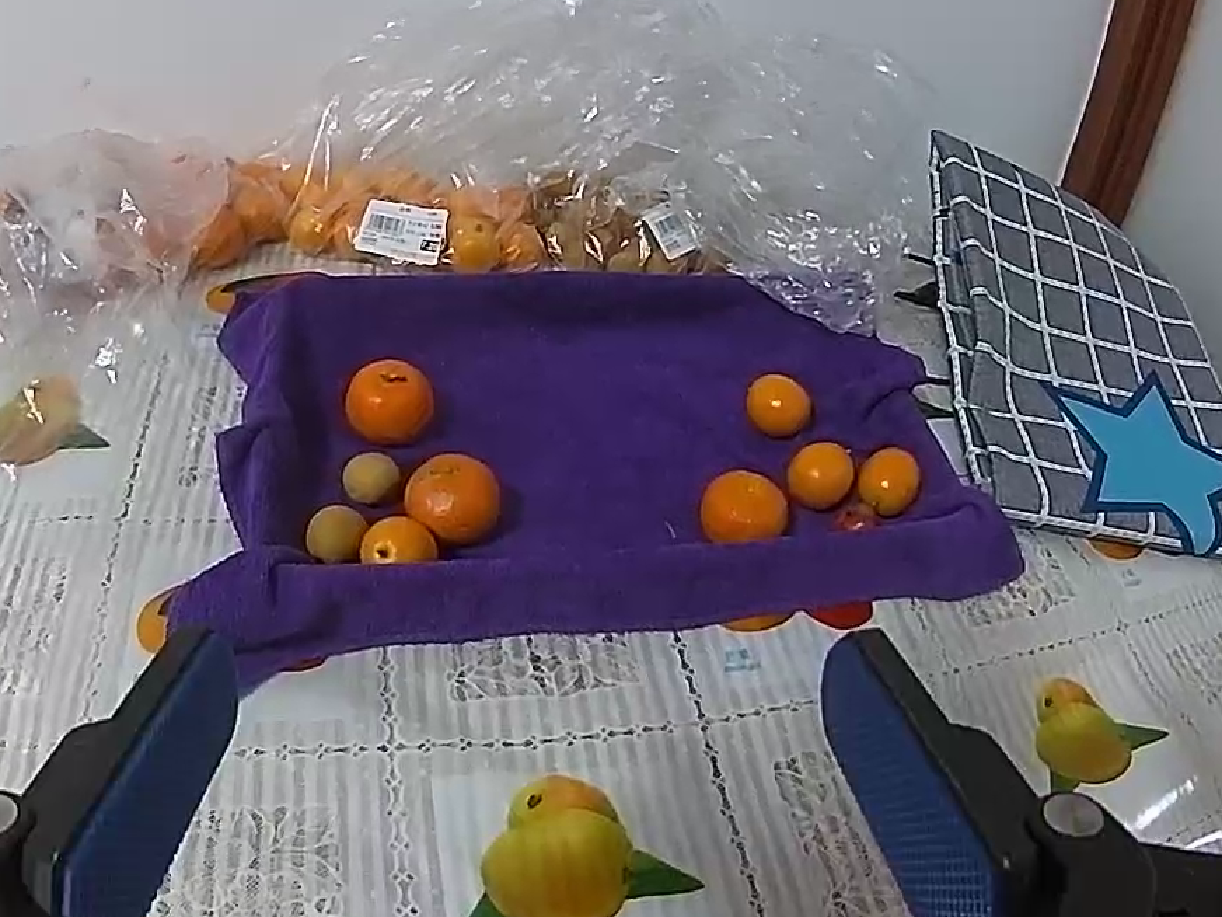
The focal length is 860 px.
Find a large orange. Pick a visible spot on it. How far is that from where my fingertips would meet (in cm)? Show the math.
Where the fingertips would meet: pixel (528, 630), depth ~ 13.1 cm
Large orange: pixel (454, 488), depth ~ 36.7 cm
Ahead = object depth - fingertip depth = 36.7 - 13.1 = 23.6 cm
Right of the fingertips ~ -3.2 cm
Down from the fingertips ~ 0.1 cm
Straight-line distance = sqrt(ahead**2 + right**2 + down**2) = sqrt(23.6**2 + (-3.2)**2 + 0.1**2) = 23.8 cm
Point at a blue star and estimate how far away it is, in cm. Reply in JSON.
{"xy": [1147, 463], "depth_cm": 43.3}
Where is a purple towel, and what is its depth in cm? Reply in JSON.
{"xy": [601, 393], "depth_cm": 46.8}
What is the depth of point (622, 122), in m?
0.54
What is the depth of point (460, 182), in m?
0.56
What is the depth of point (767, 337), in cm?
50.8
